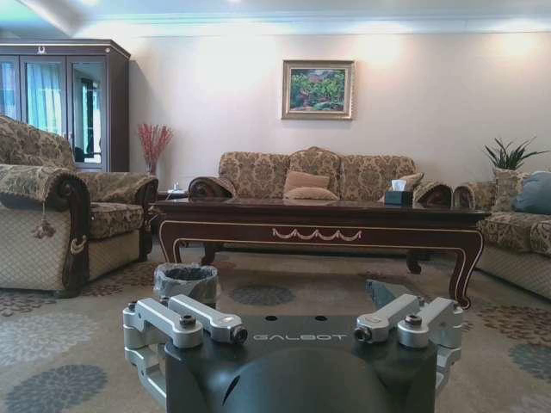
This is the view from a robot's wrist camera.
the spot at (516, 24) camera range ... 357 centimeters.
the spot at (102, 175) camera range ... 250 centimeters.
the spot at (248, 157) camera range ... 361 centimeters.
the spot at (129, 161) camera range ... 399 centimeters.
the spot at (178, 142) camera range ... 394 centimeters.
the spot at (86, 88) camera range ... 363 centimeters.
